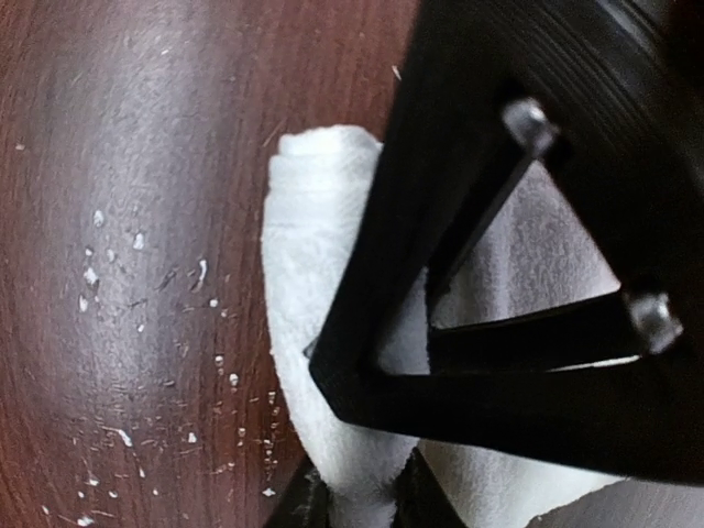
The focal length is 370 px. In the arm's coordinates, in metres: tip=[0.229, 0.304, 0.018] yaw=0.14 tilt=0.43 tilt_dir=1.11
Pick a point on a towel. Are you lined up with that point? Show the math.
Towel: at (536, 261)
Where the gripper would land: (363, 461)
Offset right in the picture ≈ 0.057 m
Offset up in the picture ≈ 0.053 m
Picture right, in the arm's axes = (cos(yaw), sin(yaw)) = (cos(0.14), sin(0.14)) = (0.990, 0.140)
Picture up, in the arm's axes = (-sin(yaw), cos(yaw)) = (-0.140, 0.990)
Move = offset right × picture right + offset up × picture up = 0.057 × (0.990, 0.140) + 0.053 × (-0.140, 0.990) = (0.049, 0.060) m
Goal = tip + move = (0.229, 0.304) + (0.049, 0.060) = (0.278, 0.364) m
Length of the move = √(0.049² + 0.060²) = 0.077 m
Lined up (within 0.02 m)? 0.077 ≥ 0.02, so no
